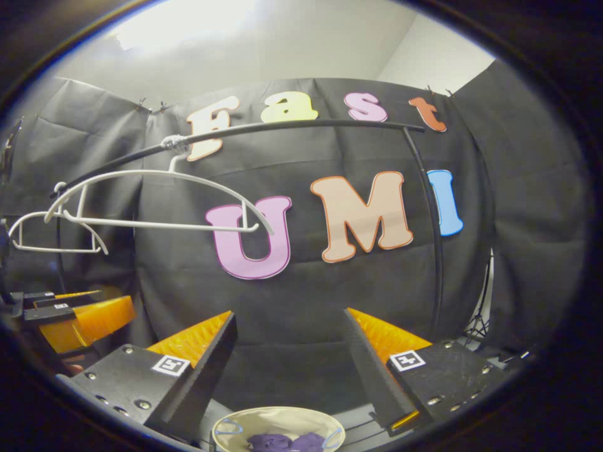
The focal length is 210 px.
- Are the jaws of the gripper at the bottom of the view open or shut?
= The gripper is open, with a clear gap between its two fingers.
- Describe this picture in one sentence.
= A fisheye view shows a gripper with orange and black fingers facing a rack with white hangers, a round container holding something purple below, and a black cloth backdrop with colourful letters reading "Fast UMI".
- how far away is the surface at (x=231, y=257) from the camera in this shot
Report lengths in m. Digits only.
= 0.618
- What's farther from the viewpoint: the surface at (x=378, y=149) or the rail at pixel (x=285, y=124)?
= surface at (x=378, y=149)
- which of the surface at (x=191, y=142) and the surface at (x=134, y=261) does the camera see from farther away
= surface at (x=134, y=261)
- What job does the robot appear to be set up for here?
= It seems to be a task of handling clothes hangers on a rack.
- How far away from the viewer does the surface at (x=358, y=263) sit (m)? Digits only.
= 0.617
